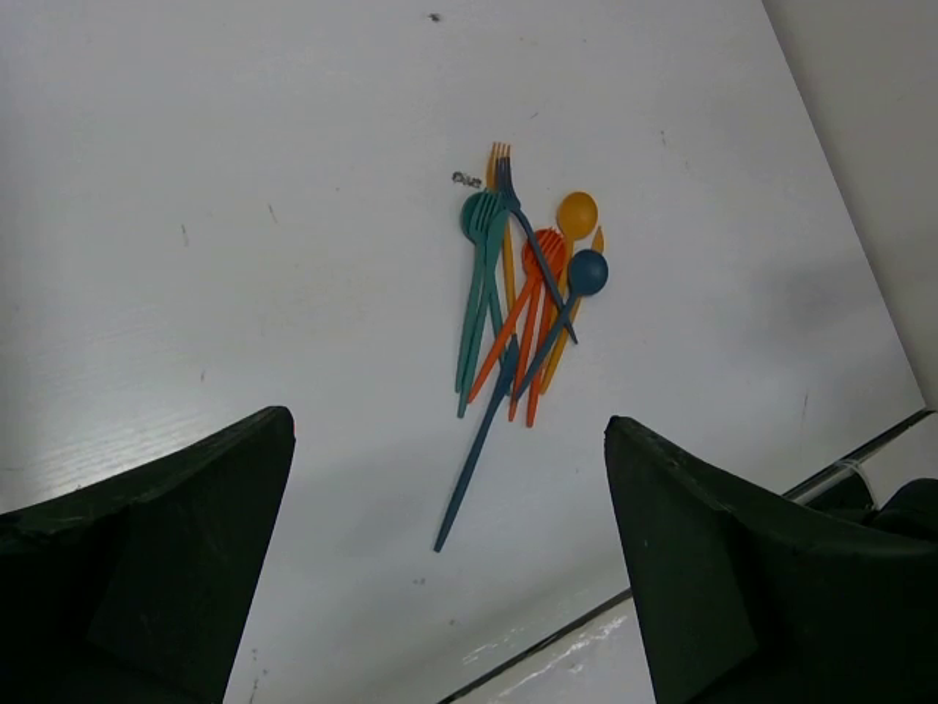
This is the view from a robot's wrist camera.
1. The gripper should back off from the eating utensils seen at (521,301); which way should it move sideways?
left
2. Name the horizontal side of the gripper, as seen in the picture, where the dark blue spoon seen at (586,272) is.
right
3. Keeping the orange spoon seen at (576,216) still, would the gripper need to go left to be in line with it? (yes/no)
No
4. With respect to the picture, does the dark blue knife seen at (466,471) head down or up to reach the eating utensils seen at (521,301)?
up
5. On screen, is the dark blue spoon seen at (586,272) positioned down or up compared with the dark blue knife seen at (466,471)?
up
